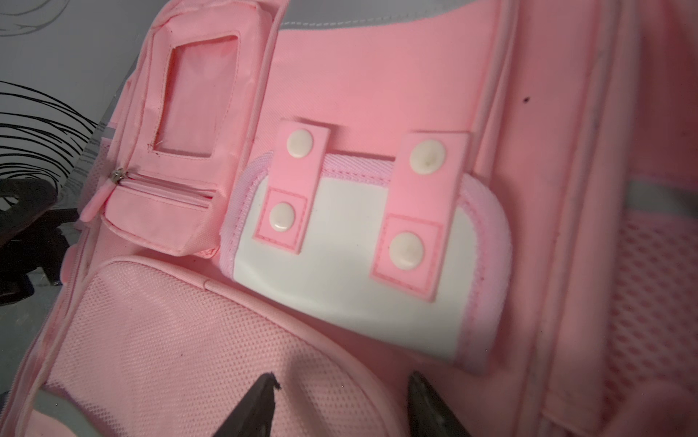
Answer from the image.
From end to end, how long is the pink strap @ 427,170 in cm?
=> 5.6
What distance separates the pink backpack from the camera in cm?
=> 9.7
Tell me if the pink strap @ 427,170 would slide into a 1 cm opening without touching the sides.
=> No.
